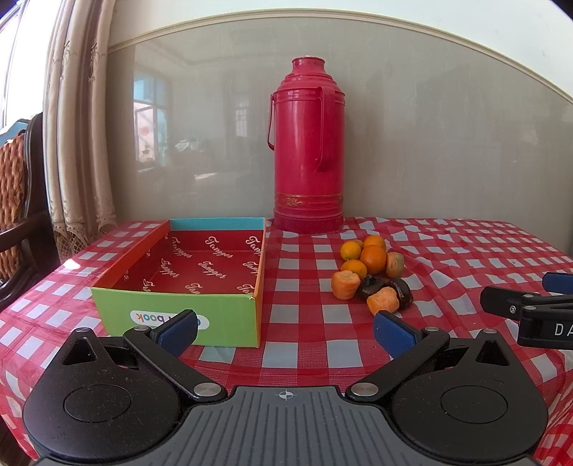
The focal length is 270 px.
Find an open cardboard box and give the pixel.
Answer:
(172,308)

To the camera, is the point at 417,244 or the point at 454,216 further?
the point at 454,216

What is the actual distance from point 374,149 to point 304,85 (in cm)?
27.2

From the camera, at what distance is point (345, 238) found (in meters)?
0.50

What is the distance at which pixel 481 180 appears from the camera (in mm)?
623

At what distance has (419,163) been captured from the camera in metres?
0.62

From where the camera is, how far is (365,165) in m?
0.63

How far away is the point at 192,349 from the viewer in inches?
8.93

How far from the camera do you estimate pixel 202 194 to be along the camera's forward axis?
0.67m

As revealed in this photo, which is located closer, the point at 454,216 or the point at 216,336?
the point at 216,336

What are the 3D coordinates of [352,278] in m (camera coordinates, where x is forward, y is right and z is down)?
(0.309, 0.078, 0.036)

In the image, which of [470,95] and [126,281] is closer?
[126,281]

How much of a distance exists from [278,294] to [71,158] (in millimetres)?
632

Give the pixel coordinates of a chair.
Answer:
(18, 186)

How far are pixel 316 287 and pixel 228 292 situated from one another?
112 millimetres

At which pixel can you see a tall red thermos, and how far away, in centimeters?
(308, 151), 47.2 centimeters

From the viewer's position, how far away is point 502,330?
219mm

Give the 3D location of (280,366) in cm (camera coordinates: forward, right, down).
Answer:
(21.2, -0.5, 10.1)

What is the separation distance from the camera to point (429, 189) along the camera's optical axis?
643mm

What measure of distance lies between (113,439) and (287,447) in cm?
3.7
